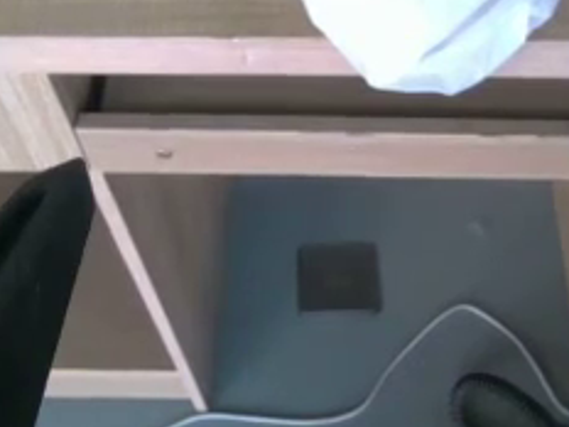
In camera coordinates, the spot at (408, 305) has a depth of 44 inches.
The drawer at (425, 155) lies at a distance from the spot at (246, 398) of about 24 inches.
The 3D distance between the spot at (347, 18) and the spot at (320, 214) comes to 33 inches.
